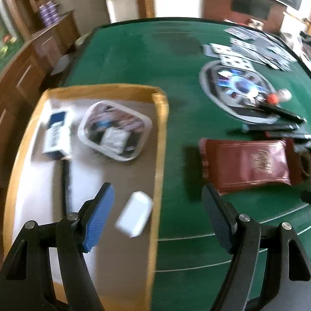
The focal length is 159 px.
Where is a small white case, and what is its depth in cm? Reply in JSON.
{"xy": [135, 217], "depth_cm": 15.3}
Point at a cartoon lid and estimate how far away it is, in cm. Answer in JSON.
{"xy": [116, 132], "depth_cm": 20.6}
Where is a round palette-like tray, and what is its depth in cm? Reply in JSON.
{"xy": [239, 91], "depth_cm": 28.1}
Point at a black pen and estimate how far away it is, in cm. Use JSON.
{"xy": [66, 180], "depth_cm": 19.3}
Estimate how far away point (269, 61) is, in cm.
33.8
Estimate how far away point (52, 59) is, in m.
0.961
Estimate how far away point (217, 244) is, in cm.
17.2
